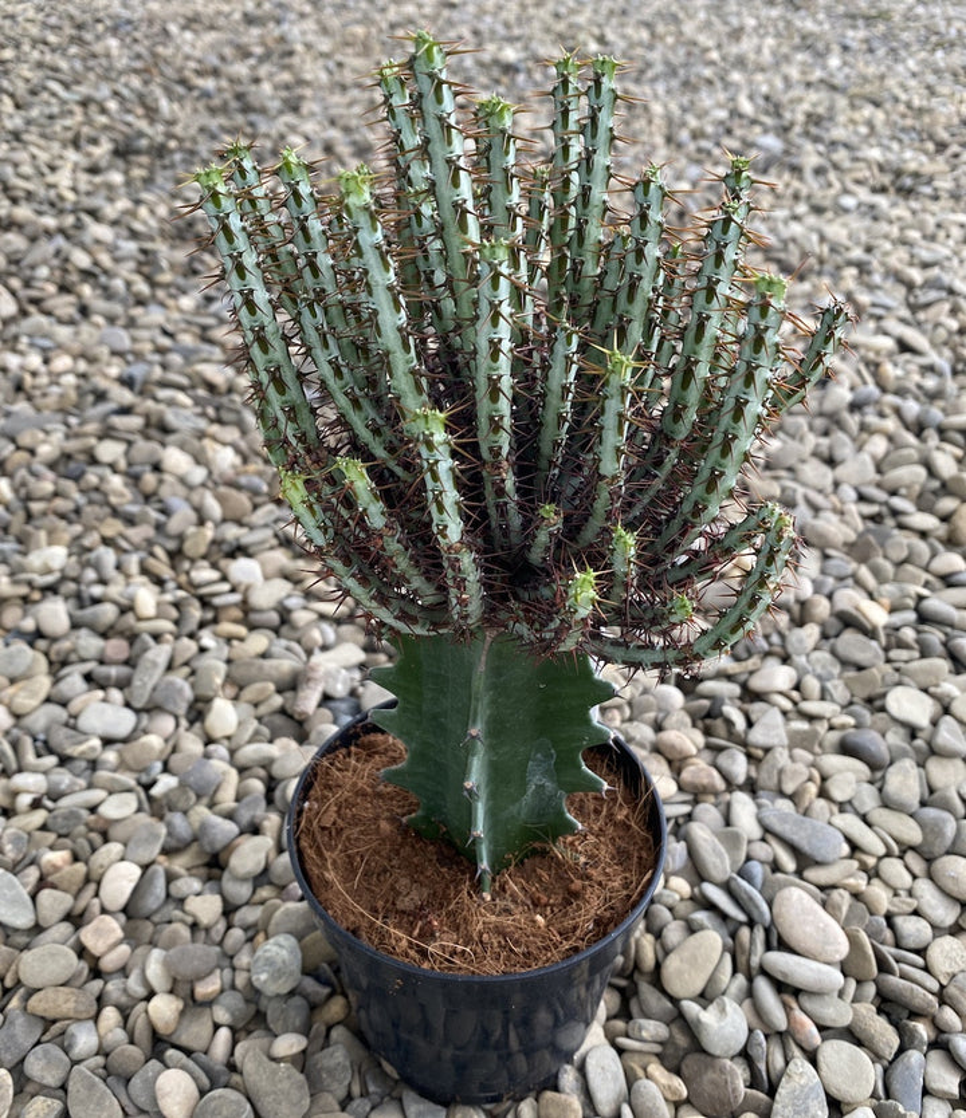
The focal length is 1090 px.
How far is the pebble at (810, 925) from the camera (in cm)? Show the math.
Opposite edges: (776, 893), (843, 960)
Real span ≈ 3.5 cm
Span in pixels = √((843 - 776)² + (960 - 893)²) = 95 px
Depth = focal length × real span / span in pixels = 1090 × 3.5 / 95 = 40.2 cm
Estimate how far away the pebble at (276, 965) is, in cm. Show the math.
Opposite edges: (277, 934), (277, 997)
Real span ≈ 2.2 cm
Span in pixels = 997 - 934 = 63 px
Depth = focal length × real span / span in pixels = 1090 × 2.2 / 63 = 38.1 cm
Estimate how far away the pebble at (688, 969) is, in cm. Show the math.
Opposite edges: (711, 930), (672, 997)
Real span ≈ 2.8 cm
Span in pixels = √((711 - 672)² + (997 - 930)²) = 78 px
Depth = focal length × real span / span in pixels = 1090 × 2.8 / 78 = 39.1 cm
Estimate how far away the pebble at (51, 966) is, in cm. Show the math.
Opposite edges: (17, 966), (78, 966)
Real span ≈ 2.2 cm
Span in pixels = 78 - 17 = 61 px
Depth = focal length × real span / span in pixels = 1090 × 2.2 / 61 = 39.3 cm
